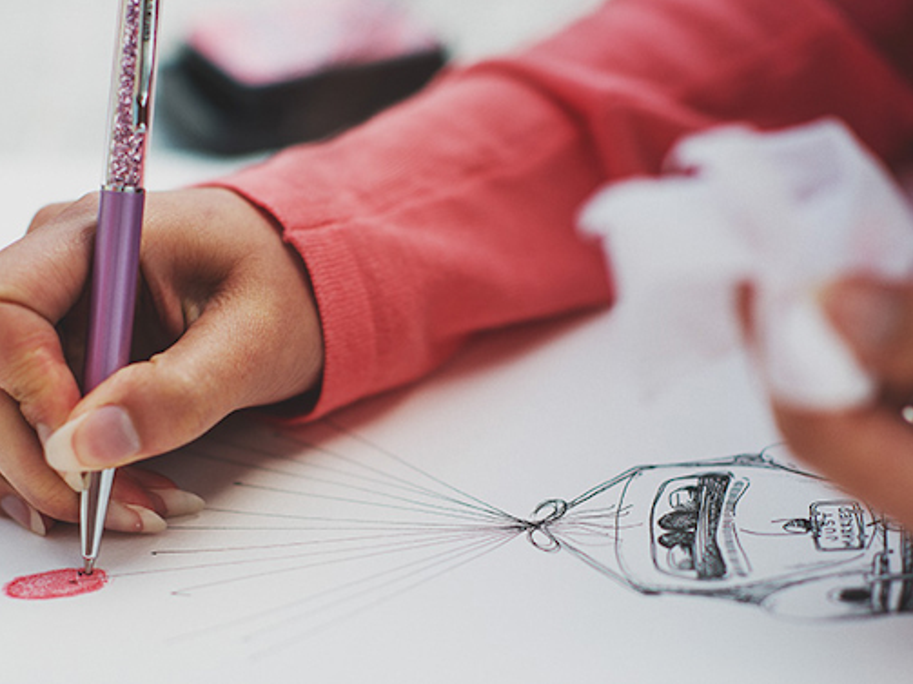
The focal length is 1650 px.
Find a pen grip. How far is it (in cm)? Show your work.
Pixel: (113, 283)
Endpoints: (95, 387), (124, 191)
Size in pixels = √((124 - 95)² + (387 - 191)²) = 198 px
True size ≈ 3.8 cm
Distance from the camera = focal length × true size / size in pixels = 1650 × 3.8 / 198 = 31.7 cm
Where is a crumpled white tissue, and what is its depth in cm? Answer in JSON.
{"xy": [761, 247], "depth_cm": 28.4}
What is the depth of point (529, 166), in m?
0.42
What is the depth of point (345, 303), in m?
0.36
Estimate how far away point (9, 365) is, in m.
0.31
